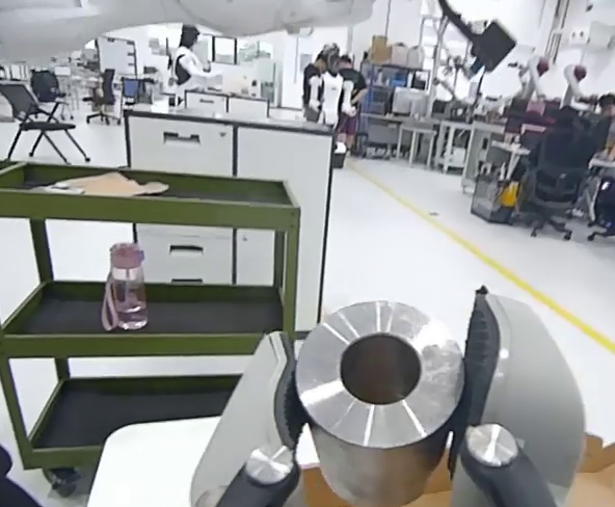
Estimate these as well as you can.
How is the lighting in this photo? The room is brightly and evenly lit, with some pale, washed-out areas.
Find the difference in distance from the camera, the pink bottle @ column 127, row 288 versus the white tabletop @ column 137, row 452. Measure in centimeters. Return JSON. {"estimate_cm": 71}
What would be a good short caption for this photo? Gripper holding a metal cylinder in a workshop
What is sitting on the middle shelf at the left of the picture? It is a clear pinkish bottle with a pink lid and a strap.
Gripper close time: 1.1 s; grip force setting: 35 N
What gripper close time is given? 1.1 s
